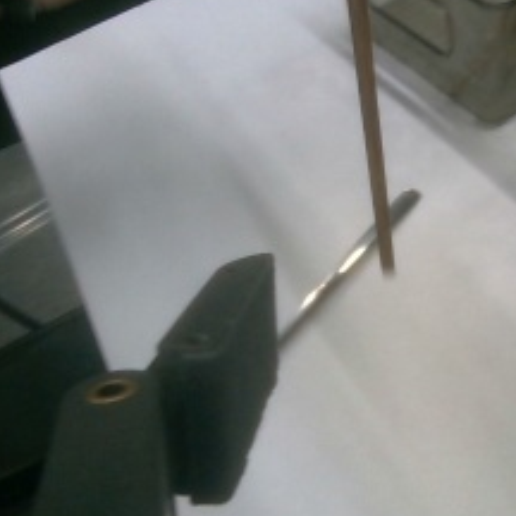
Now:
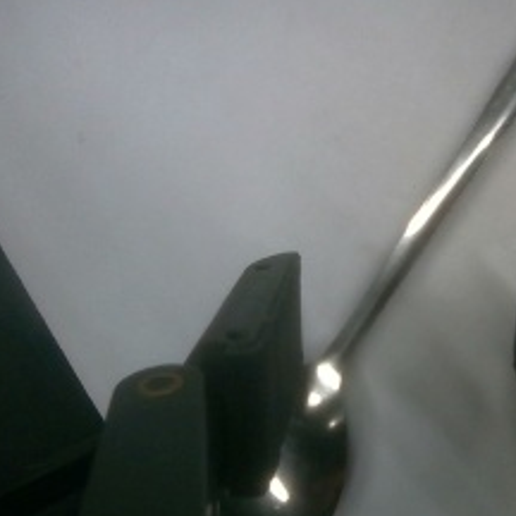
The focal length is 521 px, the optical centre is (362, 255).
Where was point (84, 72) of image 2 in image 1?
[154, 243]
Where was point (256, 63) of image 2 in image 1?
[238, 243]
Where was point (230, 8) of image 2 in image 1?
[230, 218]
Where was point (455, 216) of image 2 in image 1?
[319, 315]
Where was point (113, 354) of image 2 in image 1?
hidden
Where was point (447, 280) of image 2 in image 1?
[311, 345]
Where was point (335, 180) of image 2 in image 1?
hidden
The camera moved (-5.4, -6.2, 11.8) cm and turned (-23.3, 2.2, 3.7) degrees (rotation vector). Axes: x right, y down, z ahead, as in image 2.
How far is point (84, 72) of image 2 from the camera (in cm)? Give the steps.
In image 1: (154, 243)
Lens distortion: small
With the camera's turn undone = (154, 243) rotated by (23.3, -2.2, -3.7) degrees = (101, 31)
Shift in y = 31 − 72 = -41 px
Pixels from centre = 31 − 255 = -224 px
Depth = (focal length × move down − pixels from centre × move ahead) ÷ shift = (521 × (-6.2) − (-224) × 11.8) ÷ (-41) = (-3230.2 − (-2643.2)) ÷ (-41) = -587 ÷ (-41) = 14.3 cm
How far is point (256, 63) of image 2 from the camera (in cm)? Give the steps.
In image 1: (238, 243)
Lens distortion: small
With the camera's turn undone = (238, 243) rotated by (23.3, -2.2, -3.7) degrees = (195, 25)
Shift in x = 195 − 256 = -61 px
Pixels from centre = 195 − 362 = -167 px
Depth = (focal length × move right − pixels from centre × move ahead) ÷ shift = (521 × (-5.4) − (-167) × 11.8) ÷ (-61) = (-2813.4 − (-1970.6)) ÷ (-61) = -842.8 ÷ (-61) = 13.8 cm
